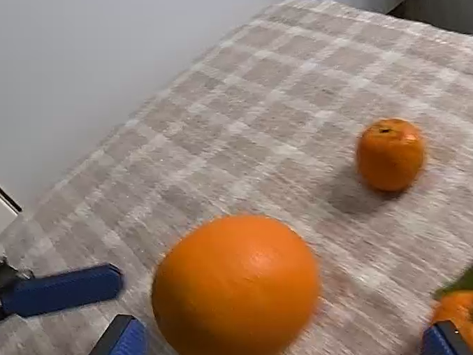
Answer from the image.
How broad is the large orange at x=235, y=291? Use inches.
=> roughly 2.7 in
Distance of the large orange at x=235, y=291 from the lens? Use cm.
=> roughly 15.5 cm
